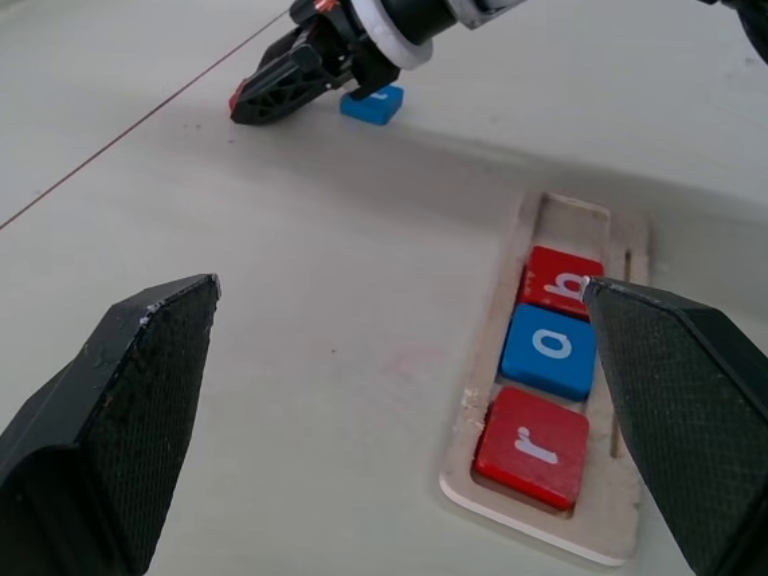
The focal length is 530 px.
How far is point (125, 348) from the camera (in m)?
0.067
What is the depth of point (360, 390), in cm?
19.3
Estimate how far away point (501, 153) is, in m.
0.298
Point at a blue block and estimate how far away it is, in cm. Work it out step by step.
Position in the image: (369, 104)
Opposite edges: (344, 114), (401, 101)
Apparent size = sqrt((401 - 344)^2 + (114 - 101)^2) = 58 px
Real size: about 3.6 cm
Depth = focal length * real size / apparent size = 530 * 3.6 / 58 = 32.9 cm
